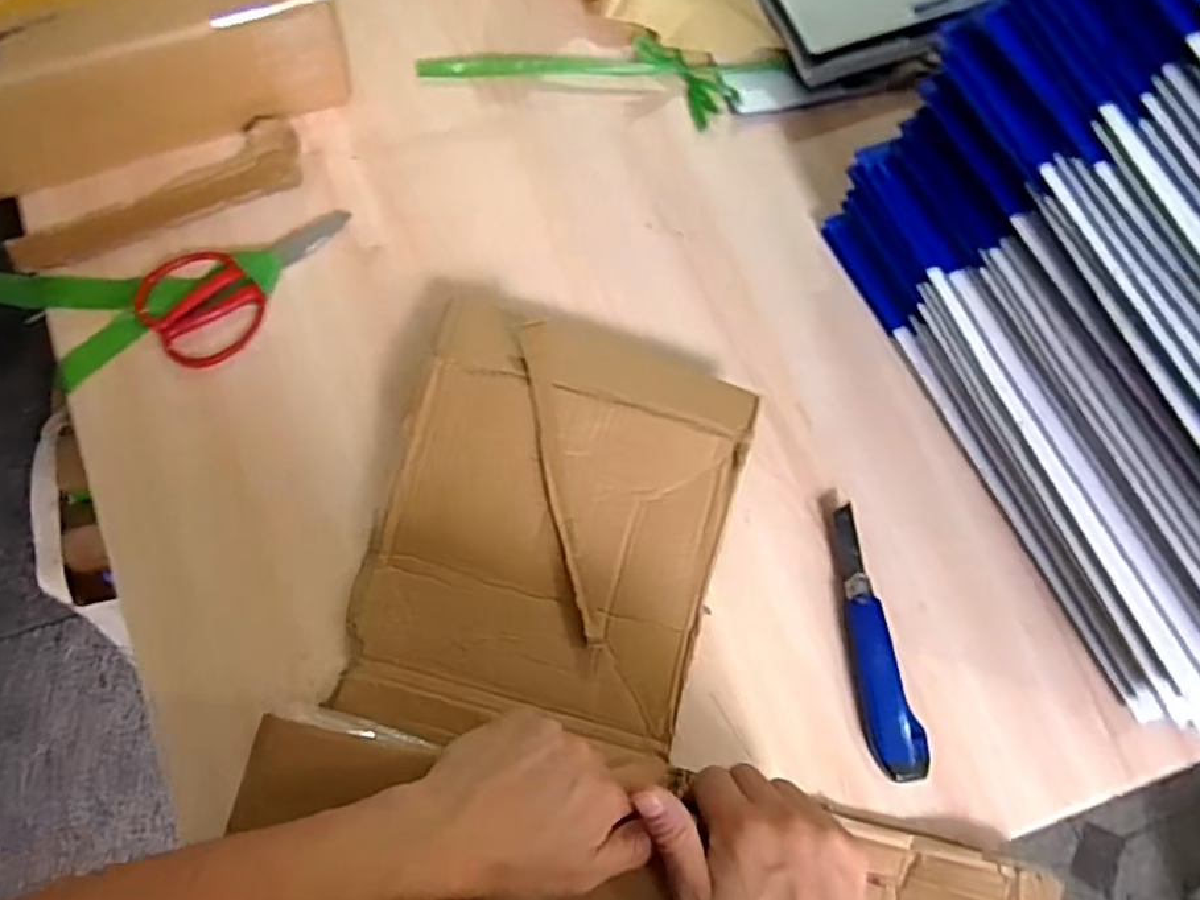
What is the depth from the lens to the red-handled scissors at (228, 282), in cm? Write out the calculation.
Opposite edges: (137, 284), (345, 226)
Actual span across the line of sight ≈ 17.9 cm
Apparent span = √((345 - 137)² + (284 - 226)²) = 216 px
Focal length ≈ 780 px
Distance from the camera = focal length × actual span / apparent span = 780 × 17.9 / 216 = 64.6 cm
